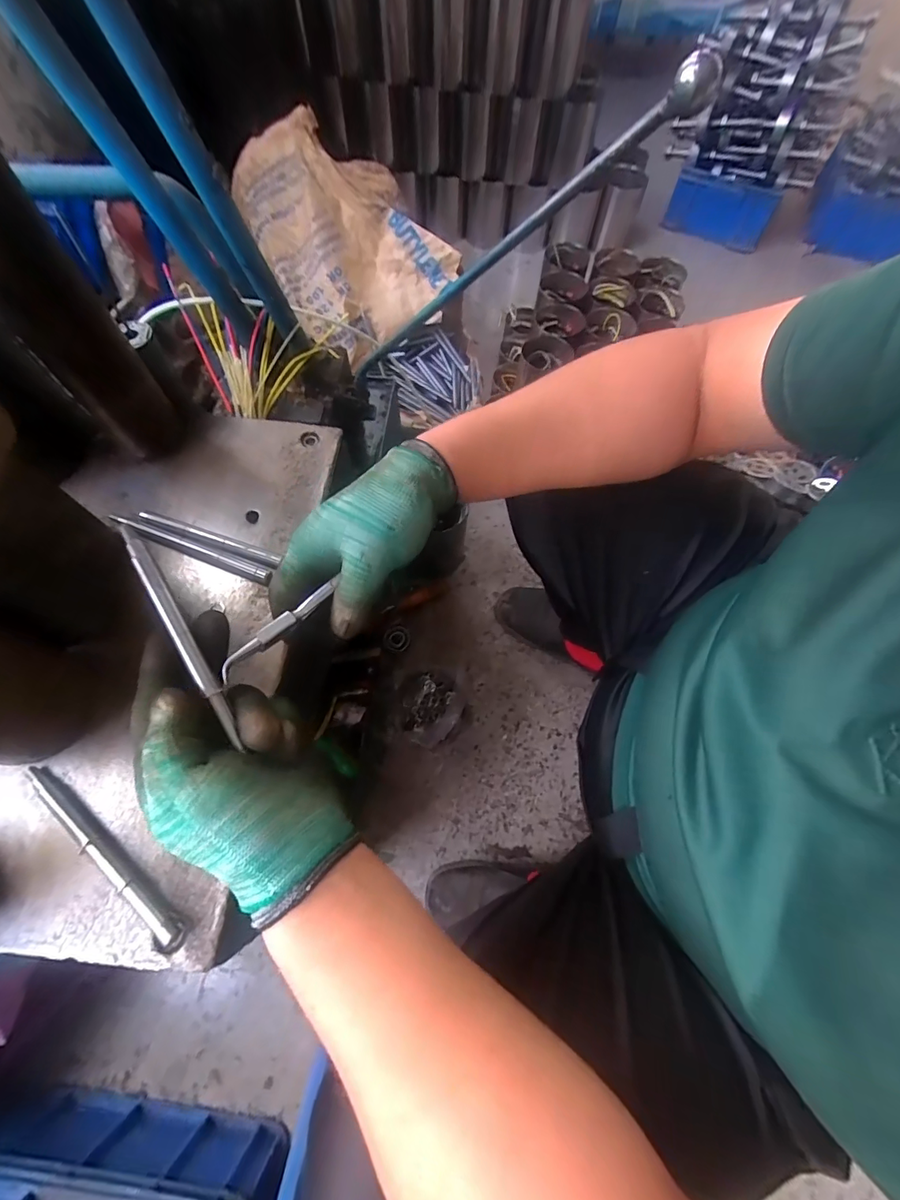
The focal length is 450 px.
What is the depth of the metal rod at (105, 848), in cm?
31.0
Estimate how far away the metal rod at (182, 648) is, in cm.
26.9
